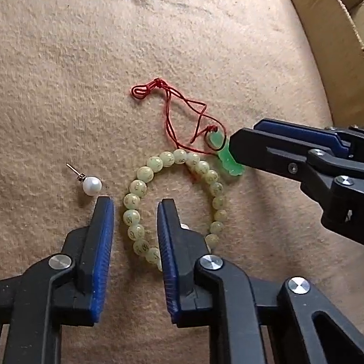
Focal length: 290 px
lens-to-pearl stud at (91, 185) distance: 12.4cm
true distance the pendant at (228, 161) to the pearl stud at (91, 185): 8.2cm
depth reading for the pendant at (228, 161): 17.0cm
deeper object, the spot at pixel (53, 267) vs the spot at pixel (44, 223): the spot at pixel (44, 223)
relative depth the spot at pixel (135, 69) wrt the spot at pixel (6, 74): 3.8cm
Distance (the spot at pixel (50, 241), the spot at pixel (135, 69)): 10.1cm
